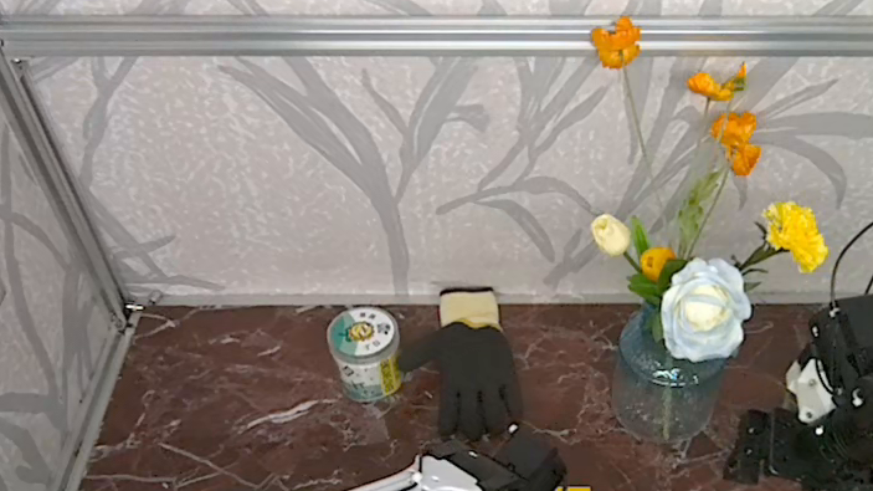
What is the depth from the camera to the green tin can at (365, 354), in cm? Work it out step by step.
Opposite edges: (357, 305), (373, 403)
Physical size ≈ 12.1 cm
Size in pixels = √((373 - 357)² + (403 - 305)²) = 99 px
Focal length ≈ 910 px
Distance = focal length × physical size / size in pixels = 910 × 12.1 / 99 = 111.2 cm
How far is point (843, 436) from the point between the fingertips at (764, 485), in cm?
16.8
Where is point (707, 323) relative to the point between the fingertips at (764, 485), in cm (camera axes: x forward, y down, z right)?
-13.2, -15.0, -8.4
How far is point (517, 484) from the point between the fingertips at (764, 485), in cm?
30.6
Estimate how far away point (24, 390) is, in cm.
106.6
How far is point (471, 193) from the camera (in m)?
1.148
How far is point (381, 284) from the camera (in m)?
1.255
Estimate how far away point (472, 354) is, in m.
1.161
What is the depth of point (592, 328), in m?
1.208
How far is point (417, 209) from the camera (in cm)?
116.4
